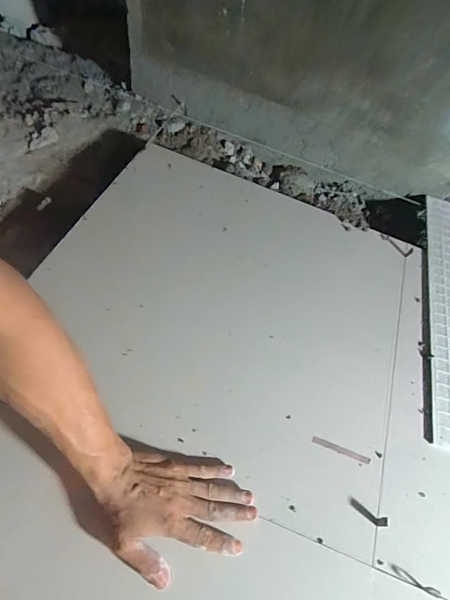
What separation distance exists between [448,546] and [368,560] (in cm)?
11.2

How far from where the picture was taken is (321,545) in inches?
15.87

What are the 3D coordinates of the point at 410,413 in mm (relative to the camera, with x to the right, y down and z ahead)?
(283, 176, 519)

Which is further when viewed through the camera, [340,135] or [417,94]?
[340,135]

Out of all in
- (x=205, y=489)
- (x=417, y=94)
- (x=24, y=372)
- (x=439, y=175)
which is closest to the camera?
(x=24, y=372)

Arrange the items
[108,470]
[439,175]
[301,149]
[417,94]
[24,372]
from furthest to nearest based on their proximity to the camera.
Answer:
1. [301,149]
2. [439,175]
3. [417,94]
4. [108,470]
5. [24,372]

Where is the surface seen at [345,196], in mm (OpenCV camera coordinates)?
(290, -246, 855)

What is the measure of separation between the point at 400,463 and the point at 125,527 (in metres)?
0.38

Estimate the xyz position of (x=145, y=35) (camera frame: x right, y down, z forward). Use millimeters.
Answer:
(-186, -607, 832)

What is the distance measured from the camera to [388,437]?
0.49 meters

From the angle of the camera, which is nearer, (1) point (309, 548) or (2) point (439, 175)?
(1) point (309, 548)

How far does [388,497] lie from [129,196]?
67.3 cm

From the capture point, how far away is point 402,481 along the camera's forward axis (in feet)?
1.52

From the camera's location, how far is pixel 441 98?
2.197 feet

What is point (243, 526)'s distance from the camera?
1.343 ft

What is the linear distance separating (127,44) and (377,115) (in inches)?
24.04

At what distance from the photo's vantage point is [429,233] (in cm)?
73.2

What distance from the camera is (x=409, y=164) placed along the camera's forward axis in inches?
30.13

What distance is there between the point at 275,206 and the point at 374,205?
0.28 meters

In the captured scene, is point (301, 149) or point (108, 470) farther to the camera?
point (301, 149)

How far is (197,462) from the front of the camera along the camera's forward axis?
42.4cm

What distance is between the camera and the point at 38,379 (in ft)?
0.94

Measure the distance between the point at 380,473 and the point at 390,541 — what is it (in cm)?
8.0
